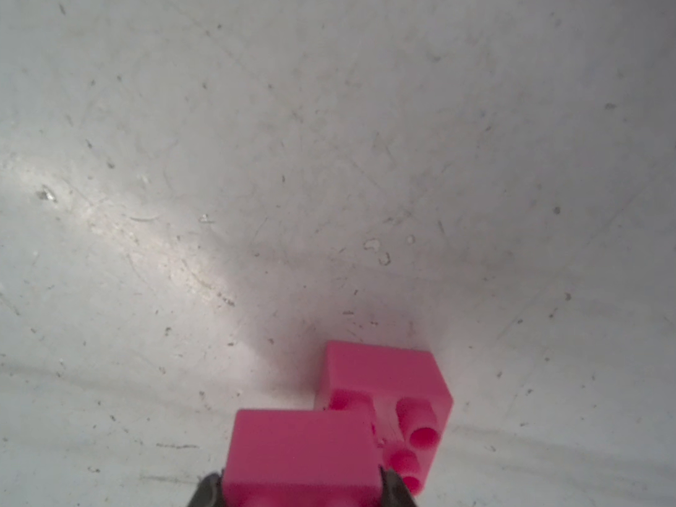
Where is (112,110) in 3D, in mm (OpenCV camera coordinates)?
(-51, -30, 90)

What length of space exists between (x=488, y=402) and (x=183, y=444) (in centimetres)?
9.7

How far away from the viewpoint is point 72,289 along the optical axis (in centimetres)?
10.5

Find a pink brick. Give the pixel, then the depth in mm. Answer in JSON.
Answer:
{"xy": [303, 455], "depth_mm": 83}

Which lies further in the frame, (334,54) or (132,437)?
(132,437)

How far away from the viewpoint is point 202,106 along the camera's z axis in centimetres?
9.2

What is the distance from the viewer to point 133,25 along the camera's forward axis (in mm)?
85

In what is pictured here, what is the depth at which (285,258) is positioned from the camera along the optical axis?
108 mm

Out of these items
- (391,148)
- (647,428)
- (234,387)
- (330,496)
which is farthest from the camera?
(647,428)

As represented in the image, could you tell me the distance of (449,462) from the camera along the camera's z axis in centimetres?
14.2

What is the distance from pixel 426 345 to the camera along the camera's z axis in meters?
0.123

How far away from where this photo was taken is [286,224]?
0.105 meters

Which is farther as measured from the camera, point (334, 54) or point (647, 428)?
point (647, 428)

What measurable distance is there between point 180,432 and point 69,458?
39 mm

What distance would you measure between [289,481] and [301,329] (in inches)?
1.75

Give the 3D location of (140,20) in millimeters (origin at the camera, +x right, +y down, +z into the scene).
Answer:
(-42, -45, 84)

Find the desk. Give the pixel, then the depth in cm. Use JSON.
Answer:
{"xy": [303, 115], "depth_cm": 9.5}

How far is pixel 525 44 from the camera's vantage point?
0.095 m
